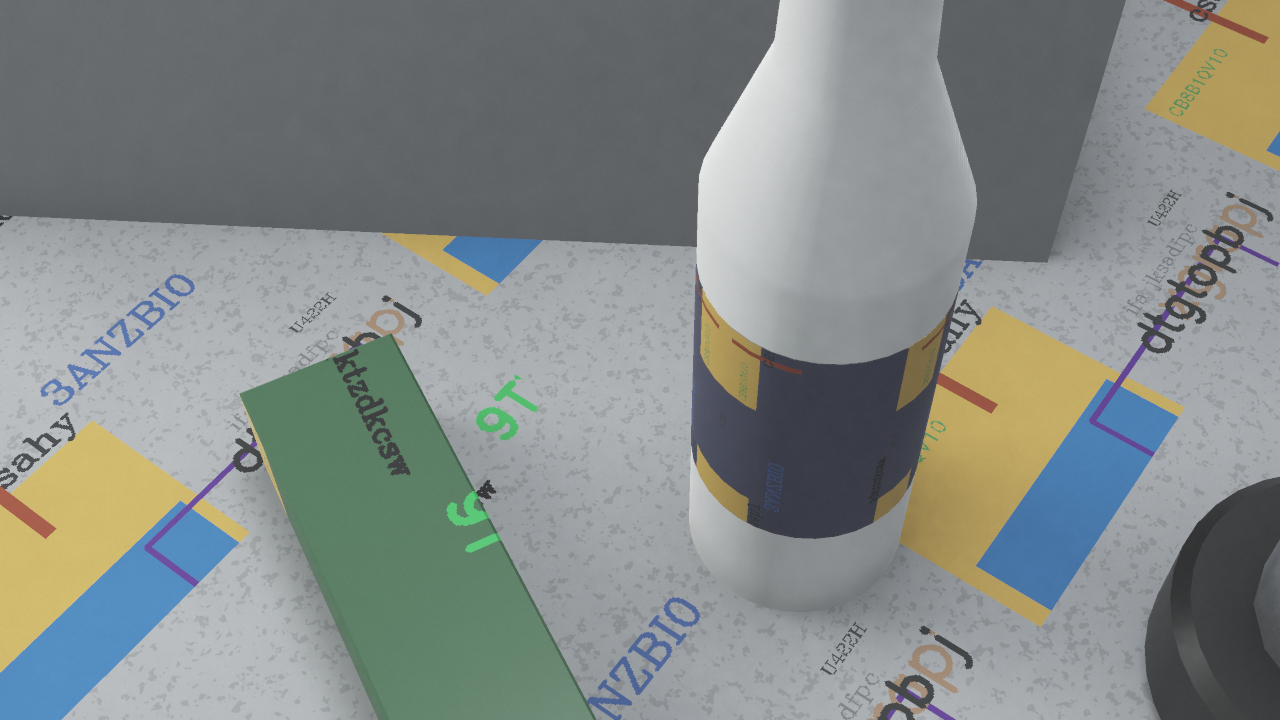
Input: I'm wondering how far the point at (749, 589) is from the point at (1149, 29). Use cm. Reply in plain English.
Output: The straight-line distance between the point at (1149, 29) and the point at (749, 589) is 27.2 cm.
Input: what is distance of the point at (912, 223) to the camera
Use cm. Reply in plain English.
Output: The point at (912, 223) lies at roughly 33.1 cm from the camera.
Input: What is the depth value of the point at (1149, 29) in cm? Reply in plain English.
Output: The distance between the lens and the point at (1149, 29) is 58.3 cm.
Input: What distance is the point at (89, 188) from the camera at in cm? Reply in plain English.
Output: The point at (89, 188) appears at a camera distance of 52.3 cm.
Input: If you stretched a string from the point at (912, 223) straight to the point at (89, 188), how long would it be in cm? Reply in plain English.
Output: From the point at (912, 223) to the point at (89, 188) it is 30.0 cm.
